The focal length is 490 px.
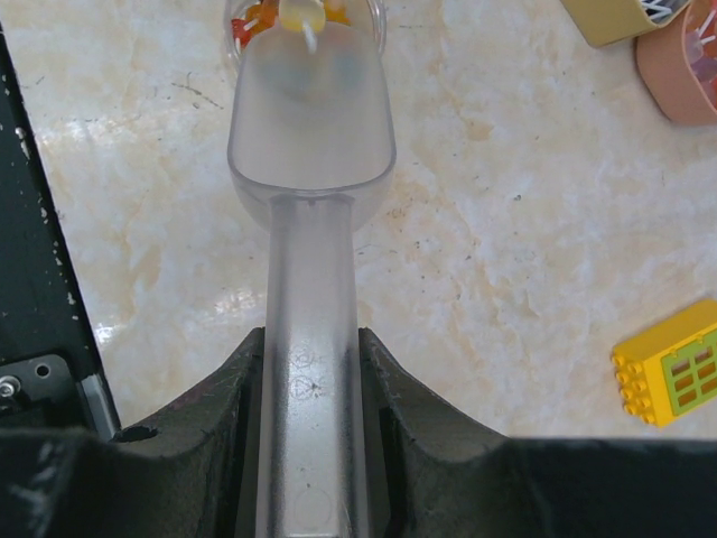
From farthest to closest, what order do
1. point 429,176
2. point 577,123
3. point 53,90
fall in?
point 577,123
point 429,176
point 53,90

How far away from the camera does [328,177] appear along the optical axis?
150mm

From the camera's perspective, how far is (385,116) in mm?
169

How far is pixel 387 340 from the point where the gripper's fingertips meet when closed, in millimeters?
207

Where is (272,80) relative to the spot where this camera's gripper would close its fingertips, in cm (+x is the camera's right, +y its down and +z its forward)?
(-1.5, -8.5, 1.2)

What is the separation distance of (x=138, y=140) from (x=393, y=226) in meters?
0.172

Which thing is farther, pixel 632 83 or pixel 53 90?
pixel 632 83

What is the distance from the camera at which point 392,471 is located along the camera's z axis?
6.4cm

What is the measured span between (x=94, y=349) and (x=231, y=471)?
0.270m

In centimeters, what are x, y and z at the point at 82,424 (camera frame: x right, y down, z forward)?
(-17.5, 9.8, 29.4)

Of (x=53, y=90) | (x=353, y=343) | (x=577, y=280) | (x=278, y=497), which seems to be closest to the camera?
(x=278, y=497)

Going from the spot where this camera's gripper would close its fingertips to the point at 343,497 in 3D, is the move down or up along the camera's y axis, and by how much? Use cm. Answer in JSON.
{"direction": "down", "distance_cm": 2.9}

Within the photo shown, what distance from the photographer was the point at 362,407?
0.359ft

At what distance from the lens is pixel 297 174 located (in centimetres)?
14.9

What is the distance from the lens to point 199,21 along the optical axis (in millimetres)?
280

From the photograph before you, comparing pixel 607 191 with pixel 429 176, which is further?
pixel 607 191

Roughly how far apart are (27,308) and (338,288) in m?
0.243

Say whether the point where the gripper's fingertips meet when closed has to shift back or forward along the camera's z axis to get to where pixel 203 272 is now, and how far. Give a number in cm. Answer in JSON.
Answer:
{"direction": "forward", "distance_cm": 15.8}

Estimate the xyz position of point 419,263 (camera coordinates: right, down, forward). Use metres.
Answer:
(0.043, -0.004, 0.347)

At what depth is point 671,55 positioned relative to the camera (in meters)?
0.333

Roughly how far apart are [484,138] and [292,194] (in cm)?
23.6

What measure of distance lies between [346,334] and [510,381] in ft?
0.974

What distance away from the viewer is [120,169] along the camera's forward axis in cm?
28.2

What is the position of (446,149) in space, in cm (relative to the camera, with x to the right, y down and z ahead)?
(6.0, -8.2, 33.7)

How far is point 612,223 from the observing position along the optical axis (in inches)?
15.22

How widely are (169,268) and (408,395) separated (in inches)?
9.61

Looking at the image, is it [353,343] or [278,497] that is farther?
[353,343]
